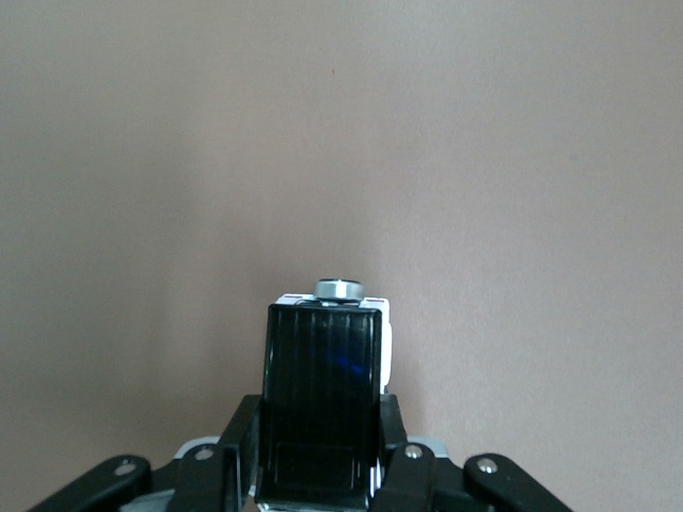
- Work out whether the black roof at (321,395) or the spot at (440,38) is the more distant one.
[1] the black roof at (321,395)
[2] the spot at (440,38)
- 2
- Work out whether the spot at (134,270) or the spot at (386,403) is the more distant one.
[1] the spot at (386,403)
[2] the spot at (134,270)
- 2
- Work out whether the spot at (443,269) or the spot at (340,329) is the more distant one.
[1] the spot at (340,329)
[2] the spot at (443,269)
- 2
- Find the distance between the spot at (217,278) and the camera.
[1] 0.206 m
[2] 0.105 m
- 1
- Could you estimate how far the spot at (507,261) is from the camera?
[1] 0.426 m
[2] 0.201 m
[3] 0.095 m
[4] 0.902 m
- 2
